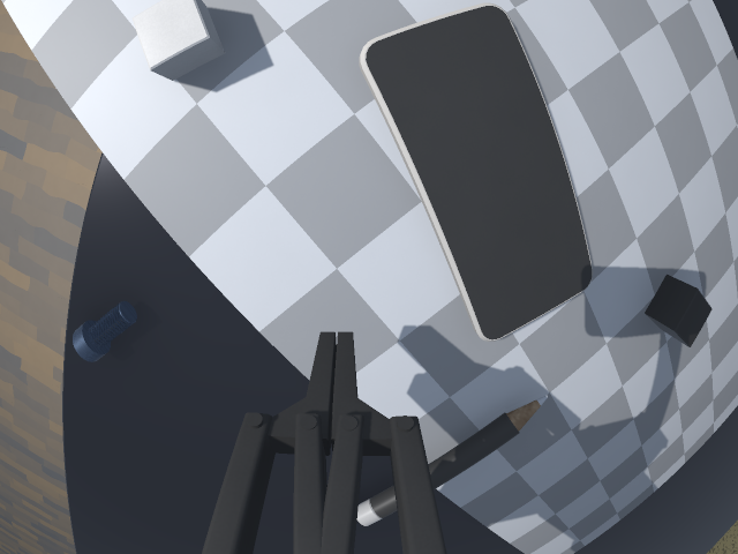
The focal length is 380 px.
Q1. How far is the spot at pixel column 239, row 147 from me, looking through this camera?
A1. Depth: 14.5 centimeters.

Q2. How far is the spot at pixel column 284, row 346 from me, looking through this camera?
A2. Depth: 17.4 centimeters.

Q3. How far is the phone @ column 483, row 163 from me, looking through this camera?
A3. Depth: 15.1 centimeters.

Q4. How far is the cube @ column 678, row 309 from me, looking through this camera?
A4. Depth: 17.4 centimeters.

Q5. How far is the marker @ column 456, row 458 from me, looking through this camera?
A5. Depth: 19.6 centimeters.

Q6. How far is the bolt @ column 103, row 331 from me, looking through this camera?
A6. Depth: 14.6 centimeters.

